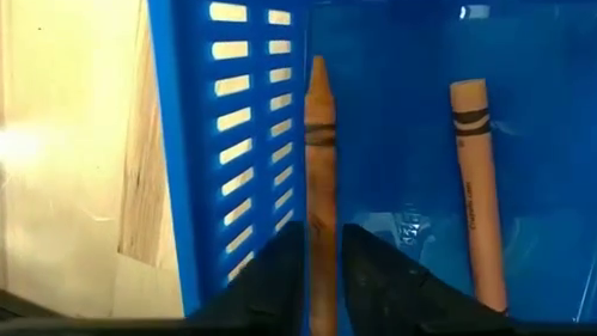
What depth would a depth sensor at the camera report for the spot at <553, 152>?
approx. 10.5 centimetres
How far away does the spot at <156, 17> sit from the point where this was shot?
approx. 6.0 centimetres
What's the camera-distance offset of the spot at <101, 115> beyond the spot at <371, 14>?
approx. 3.0 centimetres
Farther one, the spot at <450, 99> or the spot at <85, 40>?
the spot at <85, 40>
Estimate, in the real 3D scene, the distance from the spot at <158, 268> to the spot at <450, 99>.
approx. 12.0 centimetres
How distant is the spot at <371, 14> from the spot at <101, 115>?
approx. 9.6 centimetres
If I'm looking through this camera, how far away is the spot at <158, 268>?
approx. 15.0 centimetres
